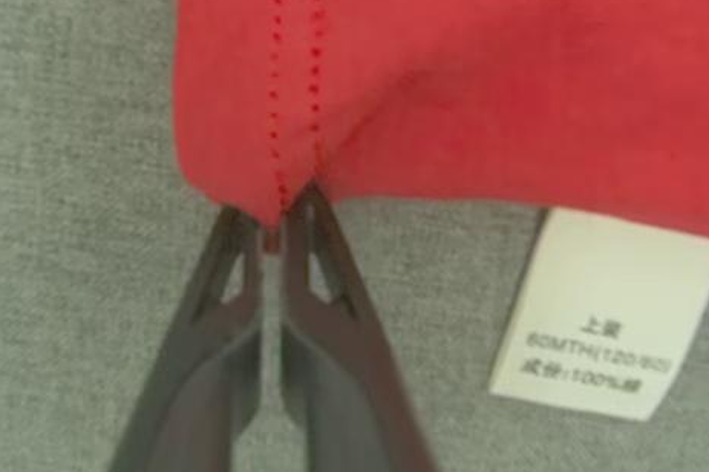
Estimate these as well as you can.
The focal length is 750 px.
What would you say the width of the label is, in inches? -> About 1.0 inches, judging by the image.
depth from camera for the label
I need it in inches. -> It's roughly 4.1 inches from the lens.
